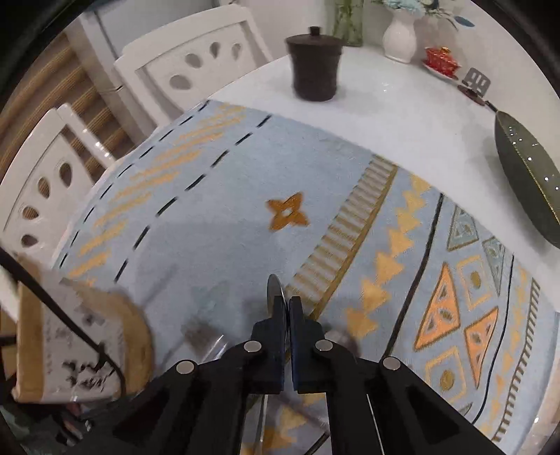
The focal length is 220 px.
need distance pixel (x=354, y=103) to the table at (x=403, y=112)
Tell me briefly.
From pixel (x=354, y=103) to the table at (x=403, y=112) it is 0.081 m.
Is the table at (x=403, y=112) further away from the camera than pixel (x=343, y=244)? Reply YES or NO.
YES
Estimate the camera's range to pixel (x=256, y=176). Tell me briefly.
The estimated depth of pixel (x=256, y=176) from the camera is 0.206 m.
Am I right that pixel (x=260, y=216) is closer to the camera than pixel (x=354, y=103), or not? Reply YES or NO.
YES
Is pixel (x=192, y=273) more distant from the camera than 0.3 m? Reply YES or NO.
NO
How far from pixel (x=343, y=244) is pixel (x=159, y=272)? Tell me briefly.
A string stretched from pixel (x=159, y=272) to pixel (x=343, y=244) would measure 0.162 m.
